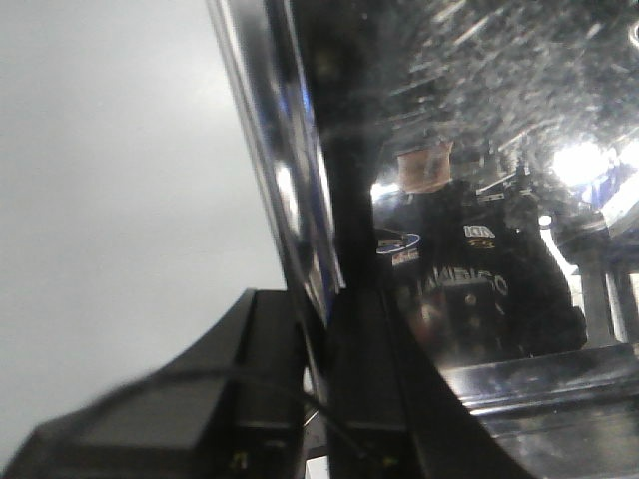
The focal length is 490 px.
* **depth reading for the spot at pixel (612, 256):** 17.1 cm
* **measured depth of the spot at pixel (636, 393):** 18.7 cm
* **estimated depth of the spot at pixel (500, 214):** 17.0 cm
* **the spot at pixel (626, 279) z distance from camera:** 17.4 cm
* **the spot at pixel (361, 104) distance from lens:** 15.6 cm
